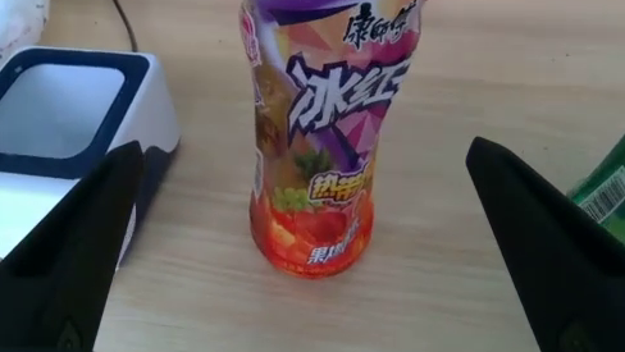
Operator: Guess how far the point at <501, 223> is from the lens. Answer in cm.
Robot: 11.0 centimeters
Operator: Taking 60 centimeters as the threshold, is the point at <210, 237> beyond it from the camera? (Y/N)
Robot: N
Operator: Tell me the distance between the camera and the point at <600, 220>. Answer in cm.
Robot: 21.7 centimeters
